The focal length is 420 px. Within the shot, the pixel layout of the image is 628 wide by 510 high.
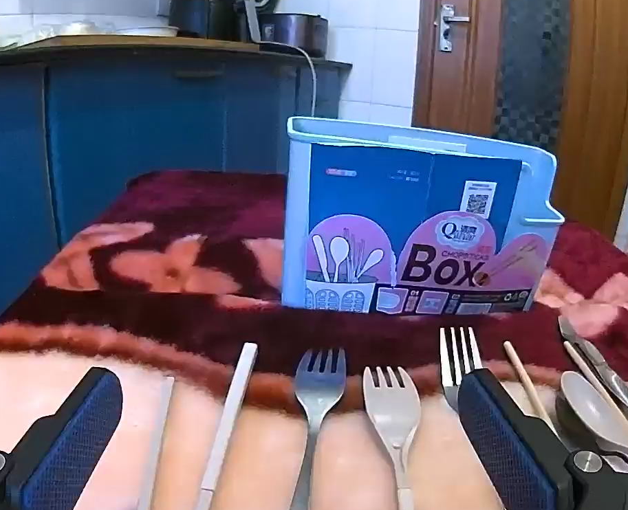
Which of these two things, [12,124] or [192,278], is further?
[12,124]

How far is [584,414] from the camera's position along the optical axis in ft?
0.578

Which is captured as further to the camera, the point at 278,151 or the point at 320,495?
the point at 278,151

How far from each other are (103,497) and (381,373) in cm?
14.1

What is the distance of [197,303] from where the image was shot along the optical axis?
258 mm

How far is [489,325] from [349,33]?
1.520 m

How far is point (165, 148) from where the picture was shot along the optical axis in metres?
0.794

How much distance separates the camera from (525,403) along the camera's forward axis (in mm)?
190

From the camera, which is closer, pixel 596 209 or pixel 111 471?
pixel 111 471

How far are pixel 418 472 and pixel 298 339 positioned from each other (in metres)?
0.103

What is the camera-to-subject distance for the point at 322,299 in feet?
0.876

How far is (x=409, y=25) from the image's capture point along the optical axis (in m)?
1.382

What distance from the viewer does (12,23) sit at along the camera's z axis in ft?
2.508

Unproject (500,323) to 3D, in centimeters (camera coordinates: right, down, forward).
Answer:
(12.4, 4.5, 26.0)

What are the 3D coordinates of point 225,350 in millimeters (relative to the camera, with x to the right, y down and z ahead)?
(-47, 51, 217)

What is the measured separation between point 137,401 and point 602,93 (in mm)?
1623

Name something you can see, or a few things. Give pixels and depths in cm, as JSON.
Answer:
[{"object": "white fork", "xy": [393, 421], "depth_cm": 17.4}, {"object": "wooden chopstick", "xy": [527, 387], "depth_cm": 19.9}, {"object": "steel fork", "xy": [314, 421], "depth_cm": 17.7}, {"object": "light blue utensil box", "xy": [414, 222], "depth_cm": 23.6}]

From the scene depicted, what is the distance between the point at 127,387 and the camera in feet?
0.603
